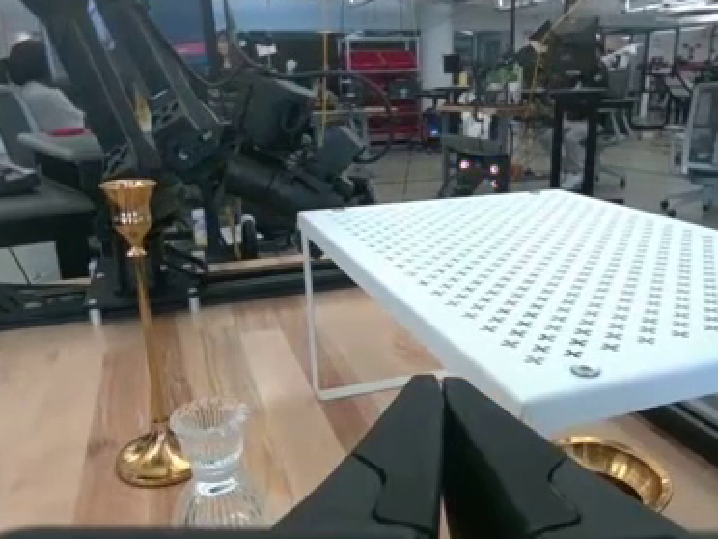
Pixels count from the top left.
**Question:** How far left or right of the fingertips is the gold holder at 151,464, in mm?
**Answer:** Around 163 millimeters to the left.

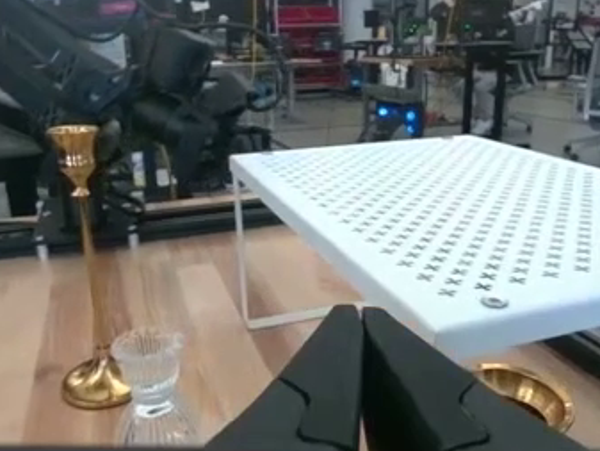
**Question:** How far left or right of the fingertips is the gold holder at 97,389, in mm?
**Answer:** Around 160 millimeters to the left.

